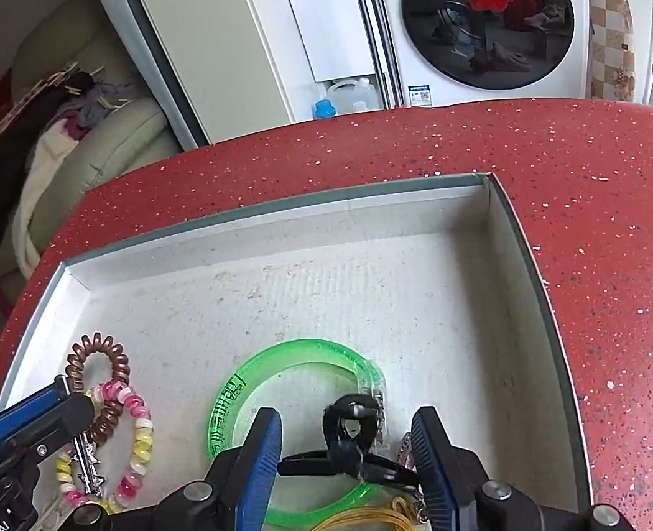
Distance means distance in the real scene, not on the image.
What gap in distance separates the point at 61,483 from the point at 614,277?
0.980 feet

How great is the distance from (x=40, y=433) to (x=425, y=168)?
0.260 m

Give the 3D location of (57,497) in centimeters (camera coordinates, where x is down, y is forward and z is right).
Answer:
(11.7, 14.0, -15.0)

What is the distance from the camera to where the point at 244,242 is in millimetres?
215

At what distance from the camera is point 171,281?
0.229 metres

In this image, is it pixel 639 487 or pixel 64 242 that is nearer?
pixel 639 487

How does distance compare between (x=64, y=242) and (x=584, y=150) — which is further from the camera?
(x=64, y=242)

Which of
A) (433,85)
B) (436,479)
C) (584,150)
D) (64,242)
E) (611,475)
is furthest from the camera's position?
(433,85)

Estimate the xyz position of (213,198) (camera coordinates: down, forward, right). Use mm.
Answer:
(-55, 291, -89)

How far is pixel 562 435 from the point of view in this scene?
0.092 m

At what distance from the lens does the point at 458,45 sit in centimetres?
92.7

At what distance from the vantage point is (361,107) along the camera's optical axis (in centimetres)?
112.5

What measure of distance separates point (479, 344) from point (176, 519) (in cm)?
13.1

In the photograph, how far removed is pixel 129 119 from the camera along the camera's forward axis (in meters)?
0.864

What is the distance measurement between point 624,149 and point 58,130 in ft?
3.872

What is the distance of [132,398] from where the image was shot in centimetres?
15.3

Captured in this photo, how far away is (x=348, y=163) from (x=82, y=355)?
0.693ft

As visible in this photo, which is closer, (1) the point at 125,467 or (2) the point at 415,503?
(2) the point at 415,503

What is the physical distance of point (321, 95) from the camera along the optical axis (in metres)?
1.176

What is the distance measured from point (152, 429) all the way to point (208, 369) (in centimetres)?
4.2

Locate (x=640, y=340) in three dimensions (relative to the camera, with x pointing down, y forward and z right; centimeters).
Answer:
(2.8, 12.7, 14.1)

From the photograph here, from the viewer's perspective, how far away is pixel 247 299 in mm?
199

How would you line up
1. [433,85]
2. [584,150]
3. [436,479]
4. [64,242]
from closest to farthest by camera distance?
[436,479]
[584,150]
[64,242]
[433,85]
